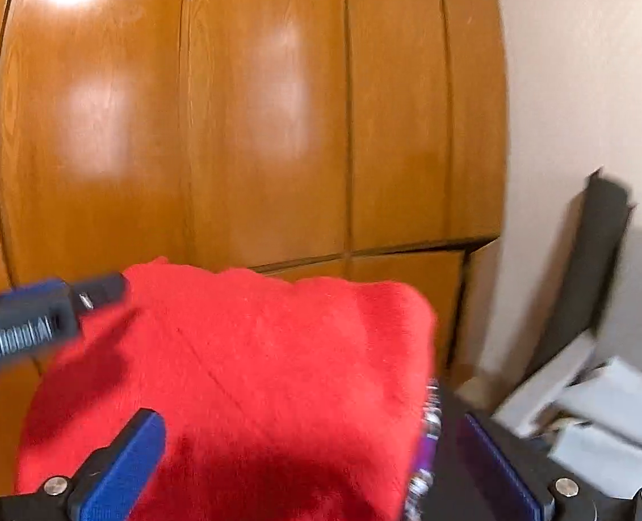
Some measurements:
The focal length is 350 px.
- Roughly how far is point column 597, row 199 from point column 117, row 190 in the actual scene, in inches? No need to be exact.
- 47 in
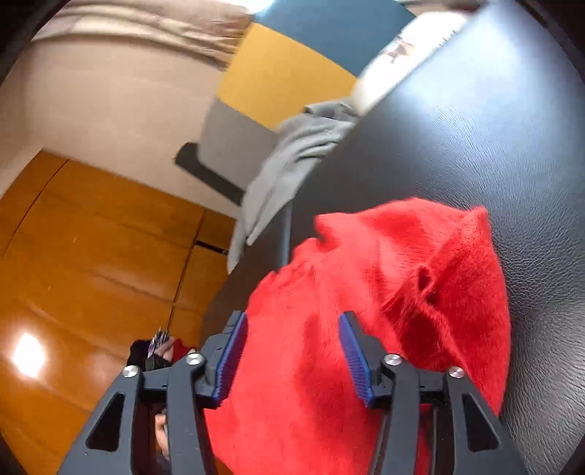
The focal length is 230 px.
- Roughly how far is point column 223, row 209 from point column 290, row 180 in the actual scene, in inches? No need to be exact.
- 42 in
